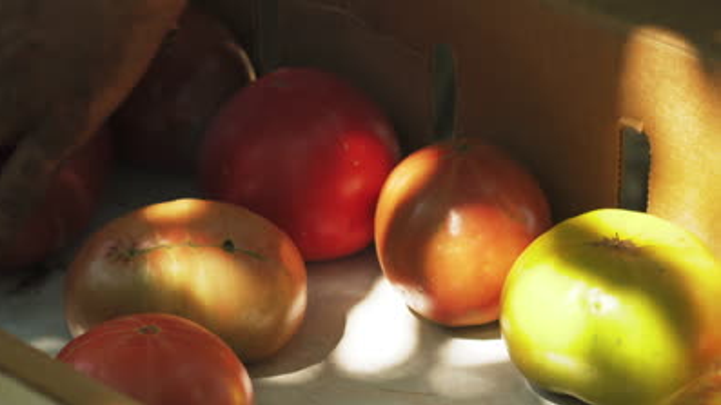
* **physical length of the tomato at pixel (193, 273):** 0.093 metres
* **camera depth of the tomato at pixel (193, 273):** 0.739 metres
